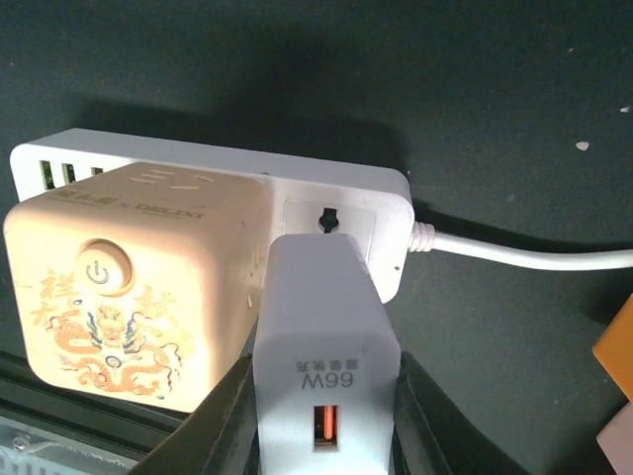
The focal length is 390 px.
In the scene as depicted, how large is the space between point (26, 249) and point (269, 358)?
0.222ft

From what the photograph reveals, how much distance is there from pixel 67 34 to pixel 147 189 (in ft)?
0.327

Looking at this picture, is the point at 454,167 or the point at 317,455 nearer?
the point at 317,455

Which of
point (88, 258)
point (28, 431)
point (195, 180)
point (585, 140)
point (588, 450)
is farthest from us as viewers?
point (28, 431)

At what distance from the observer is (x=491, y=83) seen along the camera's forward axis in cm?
14.4

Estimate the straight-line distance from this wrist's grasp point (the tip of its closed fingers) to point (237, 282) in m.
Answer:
0.033

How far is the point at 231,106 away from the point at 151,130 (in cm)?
3.9

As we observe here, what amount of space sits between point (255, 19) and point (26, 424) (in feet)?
0.995

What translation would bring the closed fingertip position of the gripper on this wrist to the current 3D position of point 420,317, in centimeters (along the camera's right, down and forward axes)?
(5.1, 0.6, 9.7)

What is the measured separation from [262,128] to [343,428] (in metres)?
0.122

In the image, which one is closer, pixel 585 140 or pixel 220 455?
pixel 220 455

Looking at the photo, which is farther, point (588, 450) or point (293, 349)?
point (588, 450)

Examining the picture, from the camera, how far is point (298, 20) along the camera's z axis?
14.3 centimetres

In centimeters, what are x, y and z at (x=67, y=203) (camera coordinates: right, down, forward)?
(-5.9, -0.8, 9.2)

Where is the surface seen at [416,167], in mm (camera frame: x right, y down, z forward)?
(43, -30, 161)

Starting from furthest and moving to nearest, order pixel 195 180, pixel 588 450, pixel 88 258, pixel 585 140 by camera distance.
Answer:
1. pixel 588 450
2. pixel 585 140
3. pixel 195 180
4. pixel 88 258

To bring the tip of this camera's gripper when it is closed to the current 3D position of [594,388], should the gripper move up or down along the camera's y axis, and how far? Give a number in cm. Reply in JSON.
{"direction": "down", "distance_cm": 4.4}

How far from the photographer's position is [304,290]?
8.5cm

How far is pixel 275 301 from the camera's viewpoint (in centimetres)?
8.2

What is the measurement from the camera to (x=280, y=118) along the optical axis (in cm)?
15.9

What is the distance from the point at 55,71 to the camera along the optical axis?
16.2 centimetres

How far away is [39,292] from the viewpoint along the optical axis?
97 millimetres

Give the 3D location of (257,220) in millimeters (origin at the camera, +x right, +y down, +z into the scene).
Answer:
(-17, -6, 120)

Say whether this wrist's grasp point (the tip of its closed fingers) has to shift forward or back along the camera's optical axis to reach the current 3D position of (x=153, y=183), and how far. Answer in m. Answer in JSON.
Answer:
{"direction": "forward", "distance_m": 0.018}

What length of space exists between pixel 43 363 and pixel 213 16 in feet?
0.429

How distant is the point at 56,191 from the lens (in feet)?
0.321

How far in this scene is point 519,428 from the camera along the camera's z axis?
21.6 centimetres
